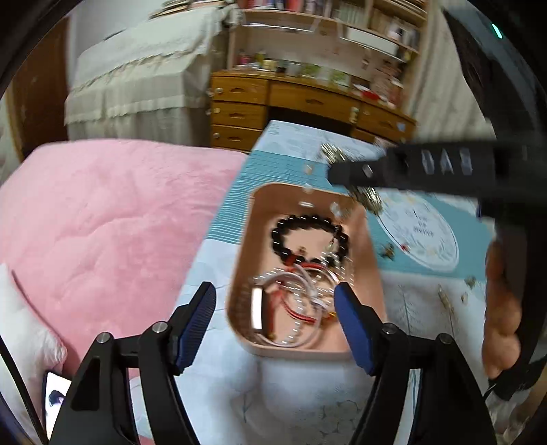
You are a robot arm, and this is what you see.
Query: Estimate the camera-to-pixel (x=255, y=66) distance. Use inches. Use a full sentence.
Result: Pixel (x=255, y=66) sits 42.8 in from the camera.
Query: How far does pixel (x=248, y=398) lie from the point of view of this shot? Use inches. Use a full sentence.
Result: The estimated depth of pixel (x=248, y=398) from the camera is 5.1 in.
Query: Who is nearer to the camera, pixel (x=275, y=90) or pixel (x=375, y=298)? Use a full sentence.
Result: Between pixel (x=275, y=90) and pixel (x=375, y=298), the one that comes first in depth is pixel (x=375, y=298).
